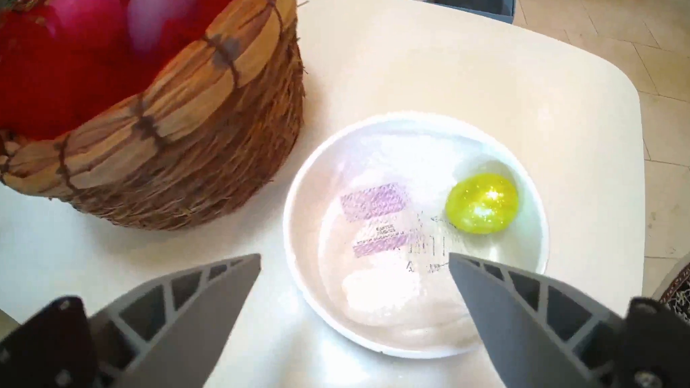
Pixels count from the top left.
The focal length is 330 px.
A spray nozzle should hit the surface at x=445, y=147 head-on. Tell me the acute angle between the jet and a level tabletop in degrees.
19
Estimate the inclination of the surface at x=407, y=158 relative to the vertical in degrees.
27
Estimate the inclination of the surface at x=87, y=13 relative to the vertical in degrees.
43
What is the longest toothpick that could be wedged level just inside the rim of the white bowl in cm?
12.9
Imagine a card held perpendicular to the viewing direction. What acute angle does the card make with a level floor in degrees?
29
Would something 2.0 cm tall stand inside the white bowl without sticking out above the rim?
Yes
